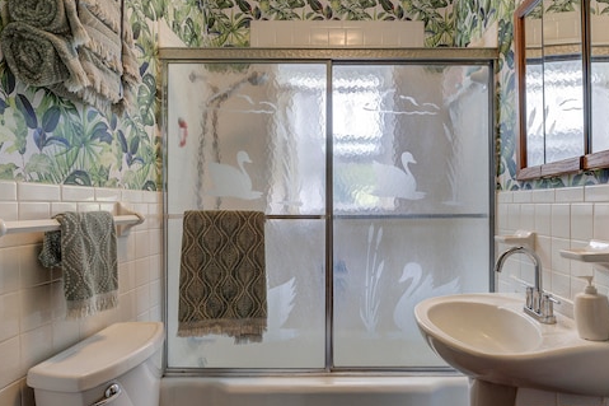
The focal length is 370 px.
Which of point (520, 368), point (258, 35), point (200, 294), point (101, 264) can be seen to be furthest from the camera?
point (258, 35)

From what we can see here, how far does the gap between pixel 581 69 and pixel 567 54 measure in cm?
11

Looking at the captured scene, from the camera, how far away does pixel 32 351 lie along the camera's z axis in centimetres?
101

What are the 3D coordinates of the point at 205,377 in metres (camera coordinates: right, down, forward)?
(-0.45, 0.81, 1.71)

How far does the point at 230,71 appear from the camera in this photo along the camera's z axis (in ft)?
5.94

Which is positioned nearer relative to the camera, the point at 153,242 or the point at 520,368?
the point at 520,368

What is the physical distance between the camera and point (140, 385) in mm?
1130

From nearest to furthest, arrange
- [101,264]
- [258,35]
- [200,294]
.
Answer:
1. [101,264]
2. [200,294]
3. [258,35]

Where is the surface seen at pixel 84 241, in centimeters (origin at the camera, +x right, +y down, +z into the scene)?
(-60, 11, 105)

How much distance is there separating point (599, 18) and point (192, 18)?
195 centimetres

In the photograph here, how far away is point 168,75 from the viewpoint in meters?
1.83

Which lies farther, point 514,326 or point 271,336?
point 271,336

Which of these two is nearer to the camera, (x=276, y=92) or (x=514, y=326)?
(x=514, y=326)

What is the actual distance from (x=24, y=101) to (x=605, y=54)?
1556 mm

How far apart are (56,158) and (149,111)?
0.65m

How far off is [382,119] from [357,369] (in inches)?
46.8

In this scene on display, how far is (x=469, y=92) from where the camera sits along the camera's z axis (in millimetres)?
1741

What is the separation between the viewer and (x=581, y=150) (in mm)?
1070

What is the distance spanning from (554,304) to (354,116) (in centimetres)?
113

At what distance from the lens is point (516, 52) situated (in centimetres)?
149

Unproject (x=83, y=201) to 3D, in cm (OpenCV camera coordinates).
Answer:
(-70, 0, 123)

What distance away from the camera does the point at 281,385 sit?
1600 mm

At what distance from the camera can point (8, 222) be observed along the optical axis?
0.93 meters
